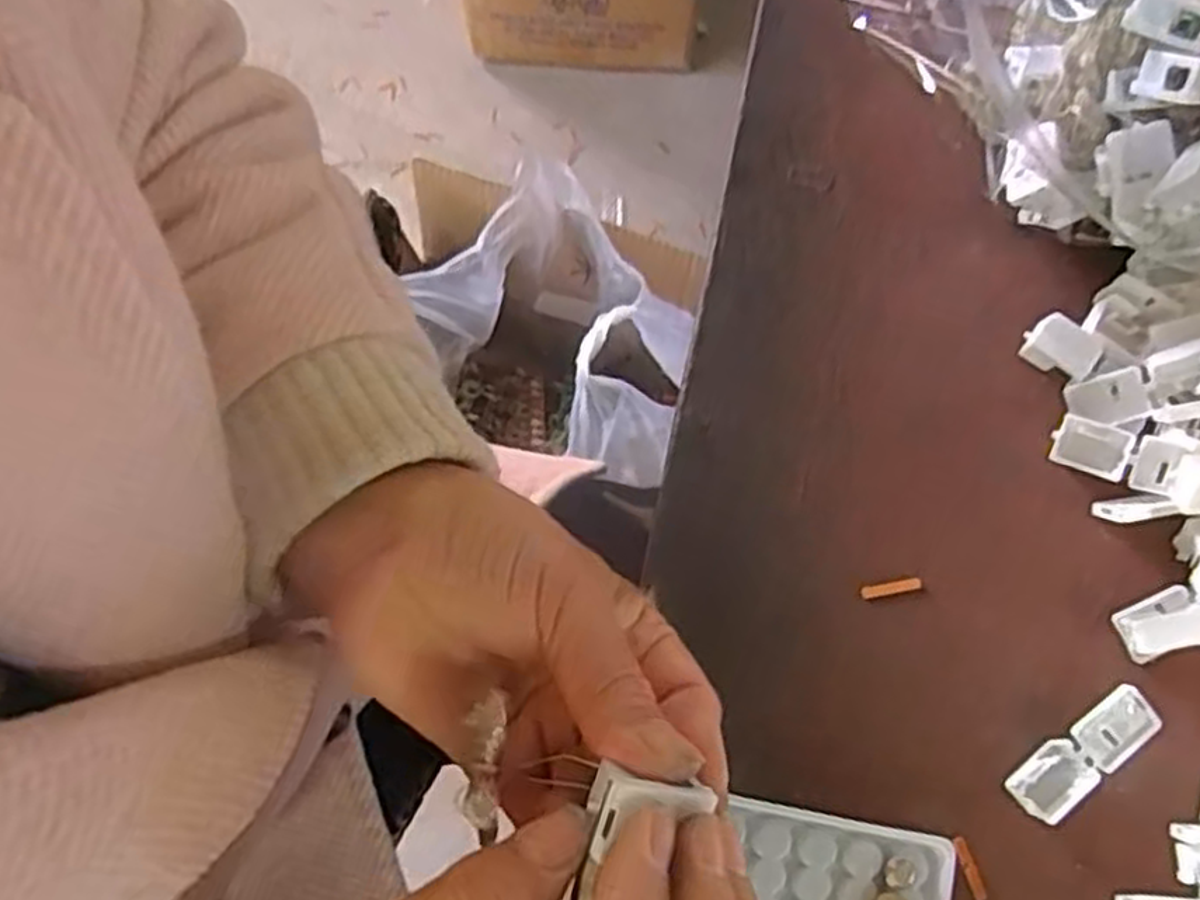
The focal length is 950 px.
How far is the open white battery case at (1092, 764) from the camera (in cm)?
33.4
